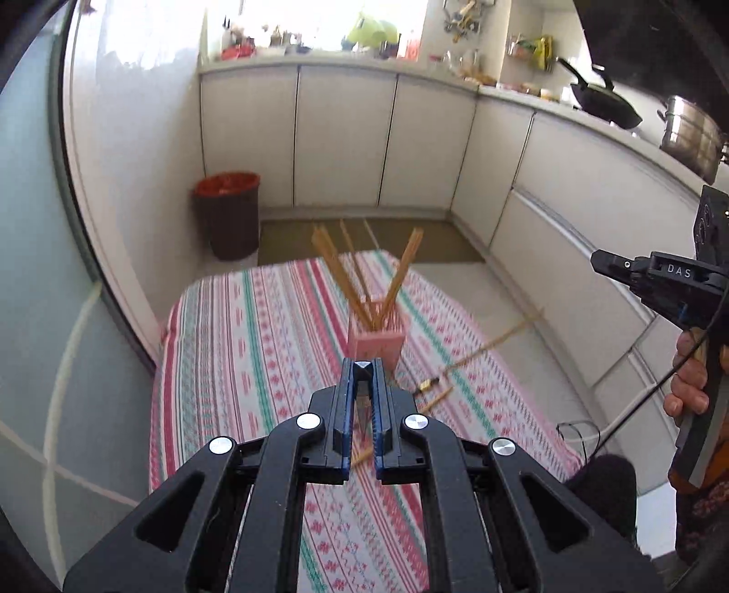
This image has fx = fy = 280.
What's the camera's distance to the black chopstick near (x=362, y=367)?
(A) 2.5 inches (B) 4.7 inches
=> B
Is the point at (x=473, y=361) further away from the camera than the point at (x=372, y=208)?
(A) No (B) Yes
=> A
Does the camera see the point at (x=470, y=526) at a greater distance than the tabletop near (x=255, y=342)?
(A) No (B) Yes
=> A
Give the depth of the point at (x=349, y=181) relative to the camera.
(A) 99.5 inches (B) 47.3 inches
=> B
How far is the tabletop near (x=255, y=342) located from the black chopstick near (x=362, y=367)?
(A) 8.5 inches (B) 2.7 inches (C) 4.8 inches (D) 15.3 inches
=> D
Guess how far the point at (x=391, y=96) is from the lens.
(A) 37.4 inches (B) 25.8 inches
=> A
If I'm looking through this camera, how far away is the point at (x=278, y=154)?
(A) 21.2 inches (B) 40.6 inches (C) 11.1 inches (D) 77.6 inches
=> B
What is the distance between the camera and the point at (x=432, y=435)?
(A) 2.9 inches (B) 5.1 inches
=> A
